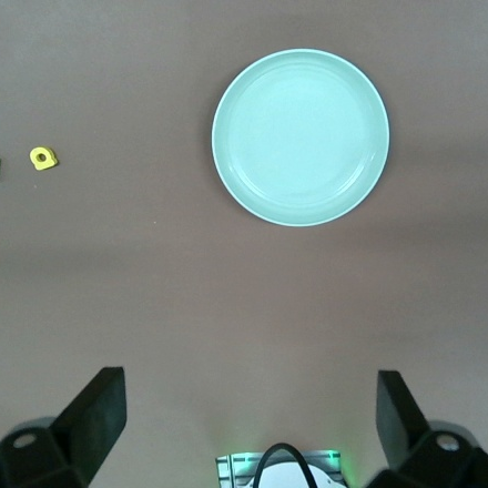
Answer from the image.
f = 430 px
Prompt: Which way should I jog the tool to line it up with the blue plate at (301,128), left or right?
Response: Looks like right.

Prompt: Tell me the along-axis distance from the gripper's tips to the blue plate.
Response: 347 millimeters from the fingertips.

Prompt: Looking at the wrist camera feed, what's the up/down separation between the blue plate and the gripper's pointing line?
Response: Offset is 130 millimeters up.

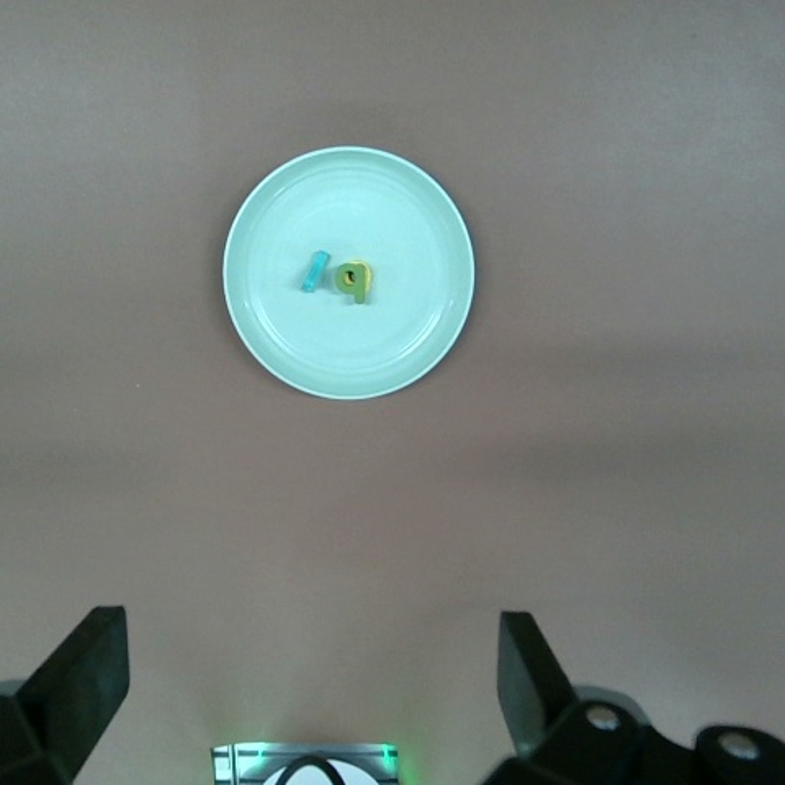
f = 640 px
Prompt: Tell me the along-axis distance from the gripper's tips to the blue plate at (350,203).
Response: 360 millimeters from the fingertips.

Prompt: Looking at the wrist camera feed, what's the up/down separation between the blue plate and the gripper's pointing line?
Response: Offset is 171 millimeters up.

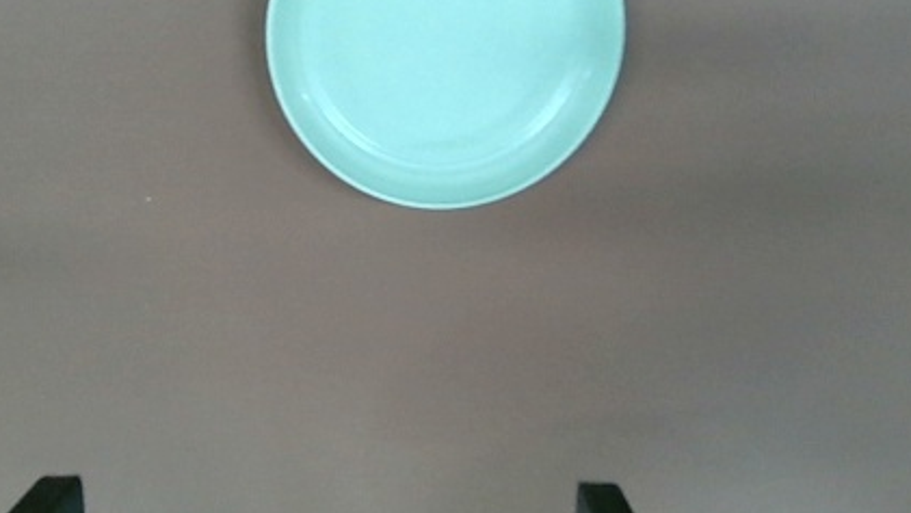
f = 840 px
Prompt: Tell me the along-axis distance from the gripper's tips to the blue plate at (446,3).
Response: 330 millimeters from the fingertips.

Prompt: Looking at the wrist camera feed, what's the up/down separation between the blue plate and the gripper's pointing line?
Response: Offset is 132 millimeters up.

